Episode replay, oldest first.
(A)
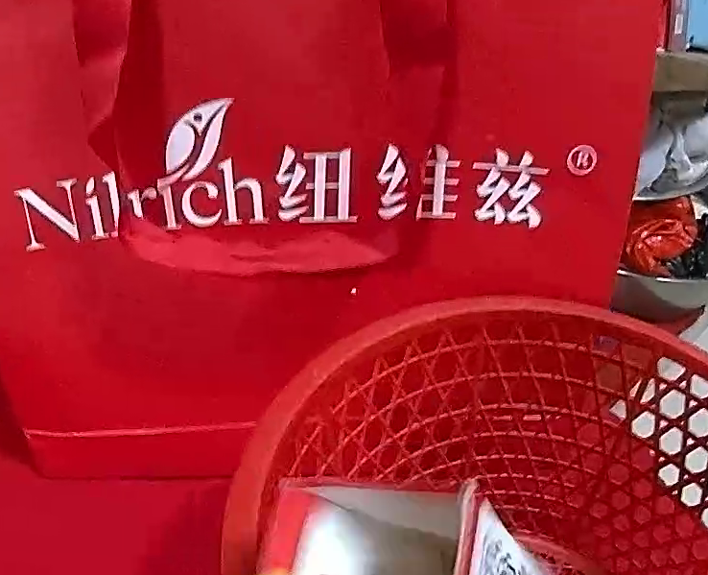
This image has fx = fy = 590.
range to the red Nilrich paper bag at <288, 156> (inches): 10.3
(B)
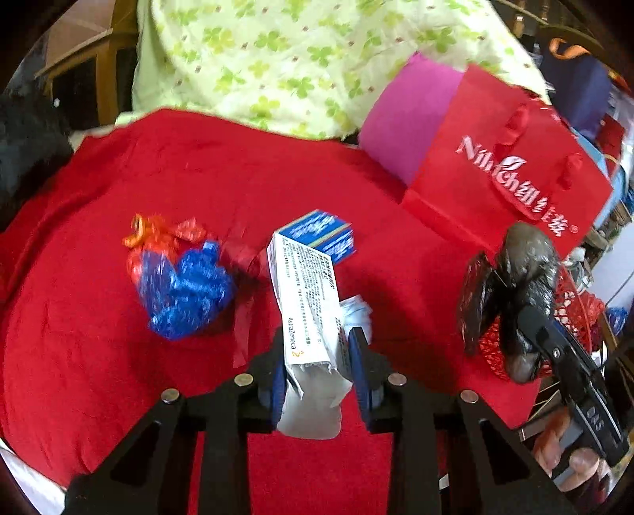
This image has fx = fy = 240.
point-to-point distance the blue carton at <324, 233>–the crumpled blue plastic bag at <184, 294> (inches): 7.0
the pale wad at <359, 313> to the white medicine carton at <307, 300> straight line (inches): 5.4
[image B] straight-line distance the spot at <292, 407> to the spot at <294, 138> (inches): 27.4
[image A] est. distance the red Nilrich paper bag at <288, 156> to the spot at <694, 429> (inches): 9.0
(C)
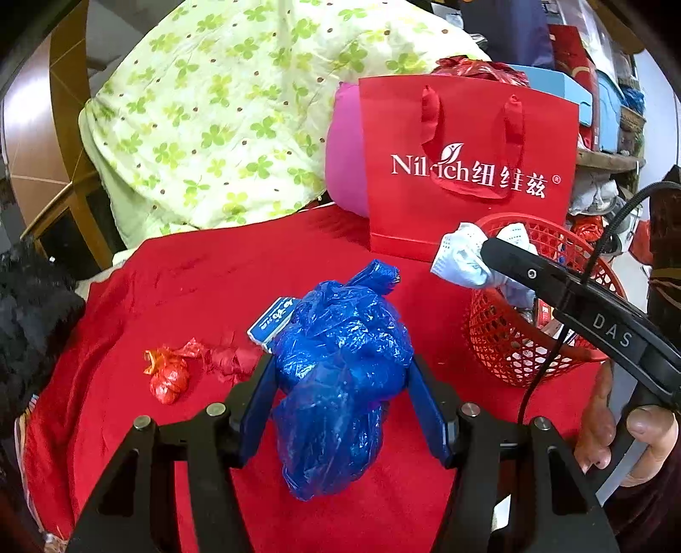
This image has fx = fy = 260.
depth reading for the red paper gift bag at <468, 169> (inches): 13.1
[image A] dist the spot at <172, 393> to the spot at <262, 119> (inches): 6.2
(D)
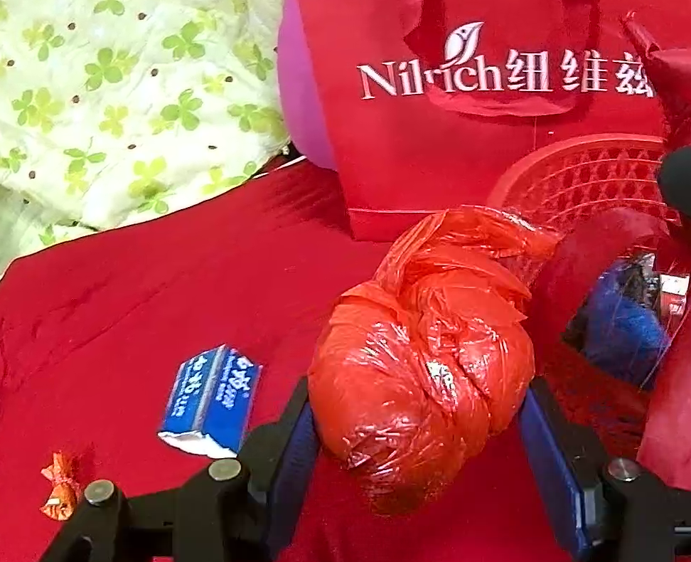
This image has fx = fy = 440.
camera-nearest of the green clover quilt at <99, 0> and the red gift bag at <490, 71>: red gift bag
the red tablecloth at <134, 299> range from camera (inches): 22.4
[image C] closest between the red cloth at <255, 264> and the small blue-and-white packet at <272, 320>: small blue-and-white packet
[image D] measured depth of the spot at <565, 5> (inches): 9.7
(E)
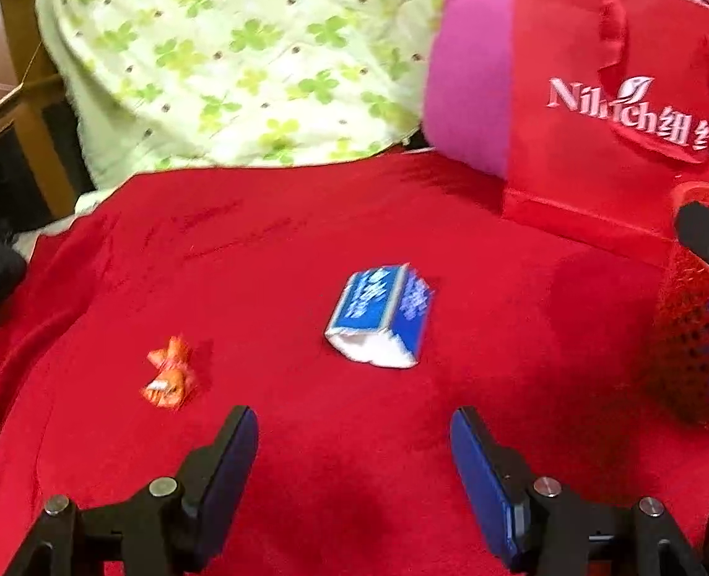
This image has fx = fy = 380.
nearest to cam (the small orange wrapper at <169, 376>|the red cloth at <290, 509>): red cloth
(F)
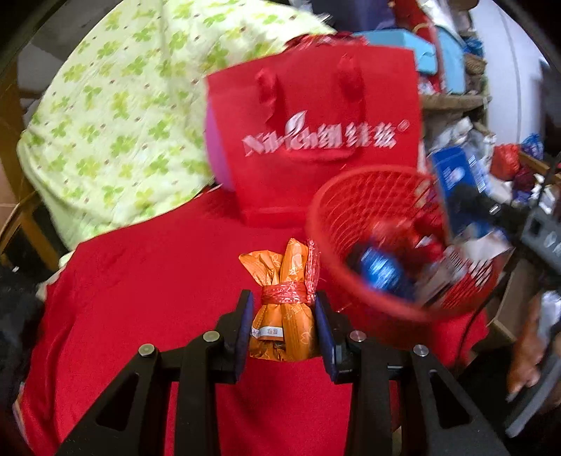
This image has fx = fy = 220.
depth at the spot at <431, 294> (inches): 7.7
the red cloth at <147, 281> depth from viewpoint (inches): 17.0
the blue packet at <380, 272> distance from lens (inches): 7.4
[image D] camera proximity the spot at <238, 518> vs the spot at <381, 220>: spot at <238, 518>
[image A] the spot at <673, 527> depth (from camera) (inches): 9.6
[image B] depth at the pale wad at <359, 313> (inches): 9.8
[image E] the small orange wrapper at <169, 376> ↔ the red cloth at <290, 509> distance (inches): 7.1
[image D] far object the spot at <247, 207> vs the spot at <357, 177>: spot at <247, 207>
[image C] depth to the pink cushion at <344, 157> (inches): 22.6
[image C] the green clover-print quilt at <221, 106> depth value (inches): 28.4
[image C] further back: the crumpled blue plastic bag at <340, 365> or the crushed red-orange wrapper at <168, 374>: crushed red-orange wrapper
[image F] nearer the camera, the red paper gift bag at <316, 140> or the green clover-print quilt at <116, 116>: red paper gift bag
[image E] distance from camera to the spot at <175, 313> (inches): 17.1
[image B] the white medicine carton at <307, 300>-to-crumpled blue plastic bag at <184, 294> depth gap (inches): 3.1
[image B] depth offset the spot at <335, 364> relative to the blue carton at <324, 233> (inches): -7.5
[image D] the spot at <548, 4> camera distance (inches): 10.0
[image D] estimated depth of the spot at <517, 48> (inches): 11.4
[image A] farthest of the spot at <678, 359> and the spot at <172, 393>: spot at <172, 393>
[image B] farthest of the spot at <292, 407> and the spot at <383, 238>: spot at <383, 238>
